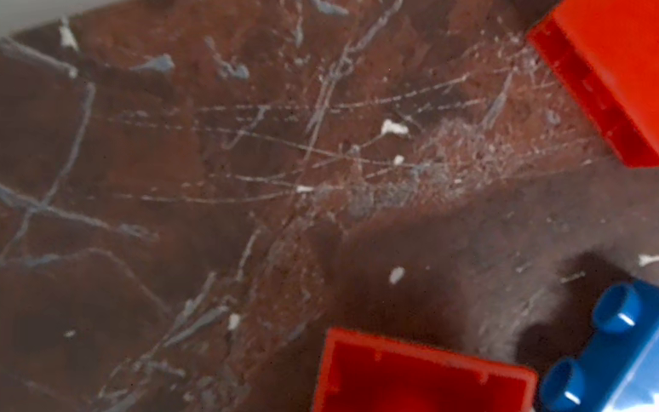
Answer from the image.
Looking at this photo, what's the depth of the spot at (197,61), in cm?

Somewhere near 10.8 cm.

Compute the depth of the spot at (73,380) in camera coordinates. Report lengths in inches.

That's 4.4 in.

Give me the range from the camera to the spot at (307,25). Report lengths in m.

0.107 m from the camera.

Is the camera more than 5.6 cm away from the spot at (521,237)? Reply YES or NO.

YES.

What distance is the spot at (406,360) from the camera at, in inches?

3.4 in or so.

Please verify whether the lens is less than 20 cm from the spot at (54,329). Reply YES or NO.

YES.

